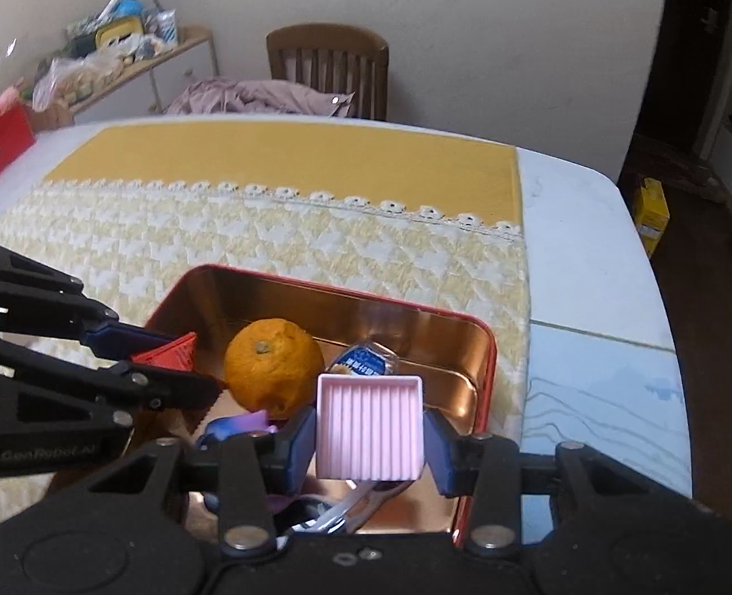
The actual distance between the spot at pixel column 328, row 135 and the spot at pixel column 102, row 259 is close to 29.8 cm.
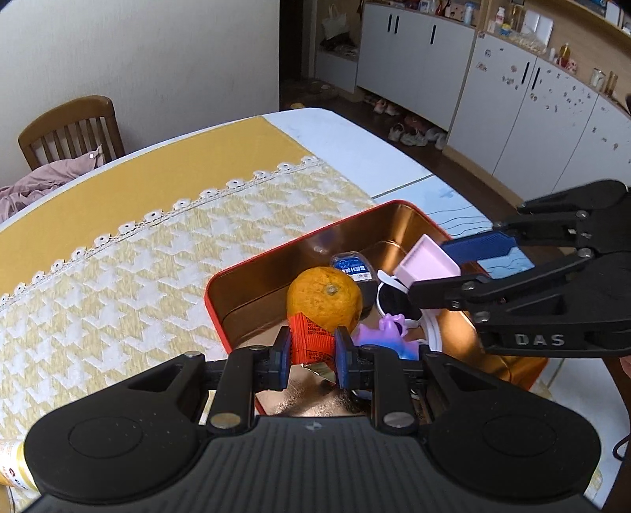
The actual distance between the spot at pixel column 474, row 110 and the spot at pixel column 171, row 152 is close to 185.5 cm.
